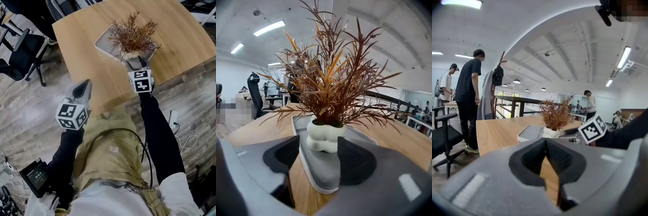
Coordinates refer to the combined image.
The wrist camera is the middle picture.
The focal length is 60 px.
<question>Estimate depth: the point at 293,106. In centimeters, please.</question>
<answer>Approximately 52.3 cm.</answer>
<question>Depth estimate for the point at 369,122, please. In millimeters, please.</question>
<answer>Approximately 362 mm.</answer>
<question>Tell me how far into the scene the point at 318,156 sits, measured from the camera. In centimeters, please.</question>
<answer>Approximately 14.9 cm.</answer>
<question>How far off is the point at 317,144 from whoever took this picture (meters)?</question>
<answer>Approximately 0.151 m.</answer>
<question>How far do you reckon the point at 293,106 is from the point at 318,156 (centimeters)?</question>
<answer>Approximately 47.2 cm.</answer>
